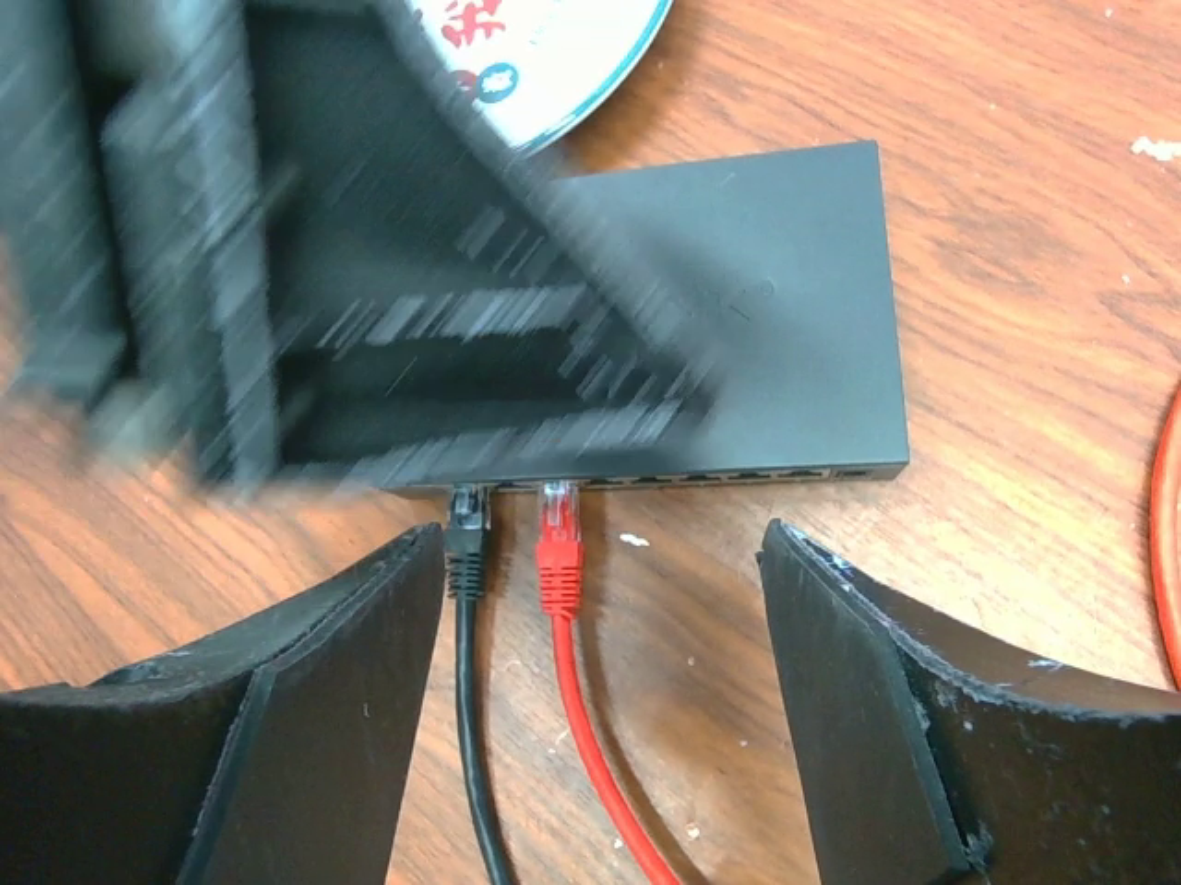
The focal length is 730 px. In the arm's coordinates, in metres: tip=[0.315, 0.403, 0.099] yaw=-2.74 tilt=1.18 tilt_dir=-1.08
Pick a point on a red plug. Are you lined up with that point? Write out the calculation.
Red plug: at (560, 539)
Where the gripper would land, going straight down: (657, 584)
Offset right in the image ~ -0.026 m
Offset up in the image ~ 0.011 m
Image right, in the arm's axes = (cos(yaw), sin(yaw)) = (cos(-2.74), sin(-2.74)) = (-0.920, -0.391)
Image up, in the arm's axes = (-sin(yaw), cos(yaw)) = (0.391, -0.920)
Move = offset right * image right + offset up * image up = -0.026 * (-0.920, -0.391) + 0.011 * (0.391, -0.920) = (0.028, 0.000) m
New position = tip + move = (0.315, 0.403) + (0.028, 0.000) = (0.343, 0.403) m
Distance to move = sqrt(0.028**2 + 0.000**2) = 0.028 m
Lined up (within 0.02 m)? 0.028 >= 0.02, so no
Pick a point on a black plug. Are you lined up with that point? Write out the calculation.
Black plug: at (464, 526)
Where the gripper would land, going straight down: (657, 584)
Offset right in the image ~ -0.058 m
Offset up in the image ~ 0.017 m
Image right, in the arm's axes = (cos(yaw), sin(yaw)) = (cos(-2.74), sin(-2.74)) = (-0.920, -0.391)
Image up, in the arm's axes = (-sin(yaw), cos(yaw)) = (0.391, -0.920)
Move = offset right * image right + offset up * image up = -0.058 * (-0.920, -0.391) + 0.017 * (0.391, -0.920) = (0.060, 0.007) m
New position = tip + move = (0.315, 0.403) + (0.060, 0.007) = (0.375, 0.410) m
Distance to move = sqrt(0.060**2 + 0.007**2) = 0.060 m
Lined up (within 0.02 m)? 0.060 >= 0.02, so no
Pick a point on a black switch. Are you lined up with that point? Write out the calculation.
Black switch: at (757, 314)
Where the gripper would land, going straight down: (657, 584)
Offset right in the image ~ 0.035 m
Offset up in the image ~ 0.073 m
Image right, in the arm's axes = (cos(yaw), sin(yaw)) = (cos(-2.74), sin(-2.74)) = (-0.920, -0.391)
Image up, in the arm's axes = (-sin(yaw), cos(yaw)) = (0.391, -0.920)
Move = offset right * image right + offset up * image up = 0.035 * (-0.920, -0.391) + 0.073 * (0.391, -0.920) = (-0.004, -0.081) m
New position = tip + move = (0.315, 0.403) + (-0.004, -0.081) = (0.311, 0.322) m
Distance to move = sqrt((-0.004)**2 + (-0.081)**2) = 0.081 m
Lined up (within 0.02 m)? 0.081 >= 0.02, so no
